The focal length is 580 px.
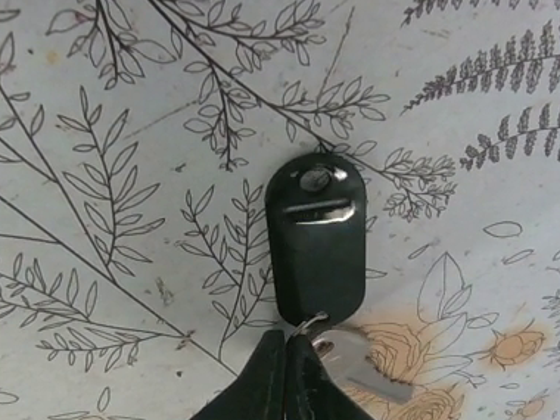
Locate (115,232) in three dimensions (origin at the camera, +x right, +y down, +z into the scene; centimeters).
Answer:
(-3.3, 0.5, 11.7)

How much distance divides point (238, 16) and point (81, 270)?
6.0cm

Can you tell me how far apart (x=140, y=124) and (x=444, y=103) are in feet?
0.203

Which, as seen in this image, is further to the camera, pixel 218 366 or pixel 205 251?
pixel 218 366

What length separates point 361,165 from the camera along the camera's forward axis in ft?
0.411

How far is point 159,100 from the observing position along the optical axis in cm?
10.5

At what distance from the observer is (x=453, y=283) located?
0.511ft

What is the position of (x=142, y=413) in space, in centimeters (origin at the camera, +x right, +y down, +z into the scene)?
(-3.7, 5.4, 15.0)

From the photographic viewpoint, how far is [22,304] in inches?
4.74

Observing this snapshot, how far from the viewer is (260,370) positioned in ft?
0.354

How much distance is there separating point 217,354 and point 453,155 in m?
0.075

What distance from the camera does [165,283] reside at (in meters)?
0.128

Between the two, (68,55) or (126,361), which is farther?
(126,361)

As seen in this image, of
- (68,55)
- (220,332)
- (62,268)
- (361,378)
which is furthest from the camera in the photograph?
(361,378)

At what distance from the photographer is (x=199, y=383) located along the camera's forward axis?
0.491ft

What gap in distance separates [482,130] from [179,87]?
0.067 m

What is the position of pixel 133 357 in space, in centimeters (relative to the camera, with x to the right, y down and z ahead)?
(-3.6, 3.6, 13.8)

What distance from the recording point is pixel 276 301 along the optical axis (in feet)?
0.460

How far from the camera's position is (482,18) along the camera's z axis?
0.114 m

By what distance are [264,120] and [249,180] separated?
1.3 cm

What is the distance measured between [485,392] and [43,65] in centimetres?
17.1

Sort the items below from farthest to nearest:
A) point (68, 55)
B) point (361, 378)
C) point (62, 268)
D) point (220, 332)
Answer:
point (361, 378) > point (220, 332) > point (62, 268) > point (68, 55)

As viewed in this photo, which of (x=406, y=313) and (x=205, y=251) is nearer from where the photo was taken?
(x=205, y=251)
